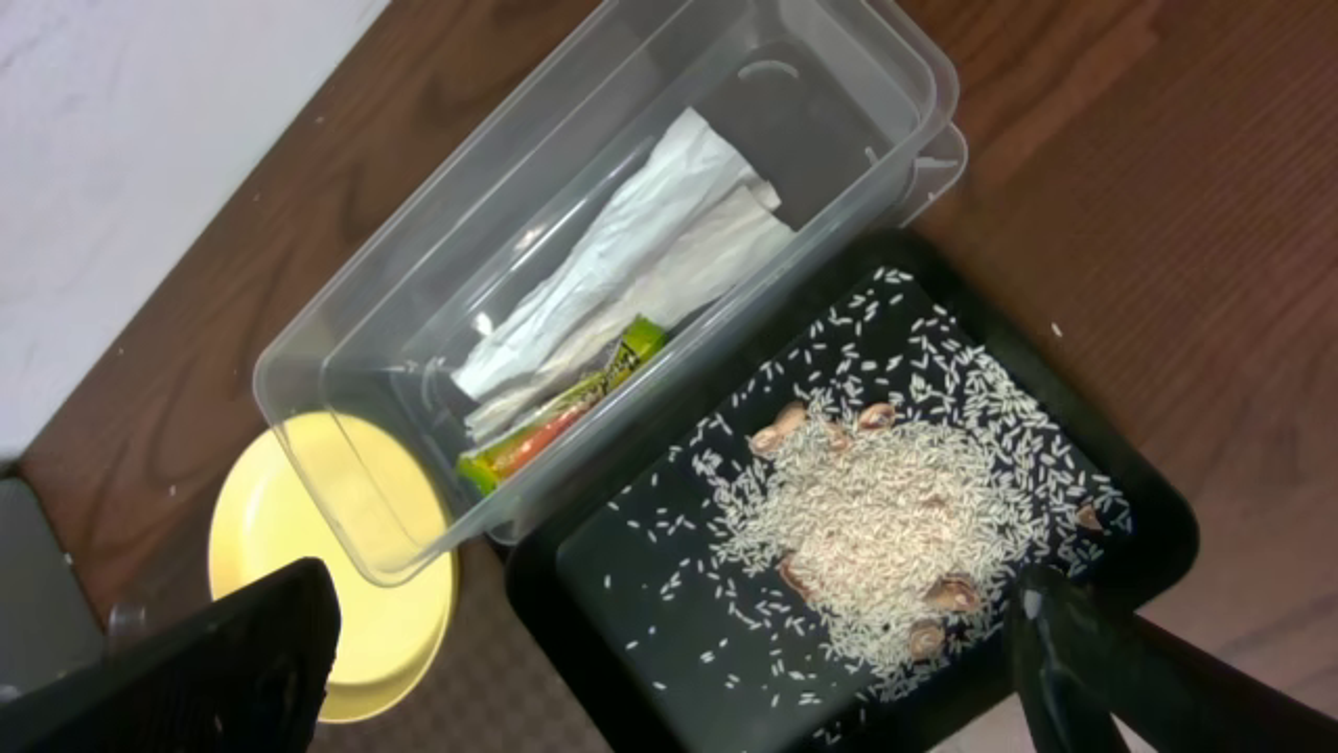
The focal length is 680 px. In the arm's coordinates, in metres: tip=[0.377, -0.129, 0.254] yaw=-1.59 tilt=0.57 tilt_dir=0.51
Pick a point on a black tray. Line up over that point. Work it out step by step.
Black tray: at (695, 718)
Where the gripper would land: (825, 473)
Gap right in the picture: about -0.067 m
Gap up in the picture: about -0.131 m
Picture right, in the arm's axes = (cos(yaw), sin(yaw)) = (cos(-1.59), sin(-1.59)) = (-0.019, -1.000)
Picture up, in the arm's axes = (-sin(yaw), cos(yaw)) = (1.000, -0.019)
Move = gap right * picture right + gap up * picture up = -0.067 * (-0.019, -1.000) + (-0.131) * (1.000, -0.019) = (-0.130, 0.069) m
New position = tip + move = (0.377, -0.129) + (-0.130, 0.069) = (0.247, -0.060) m
Length of the move = sqrt((-0.130)^2 + 0.069^2) = 0.147 m
Lined up already (within 0.02 m)? 0.147 >= 0.02, so no
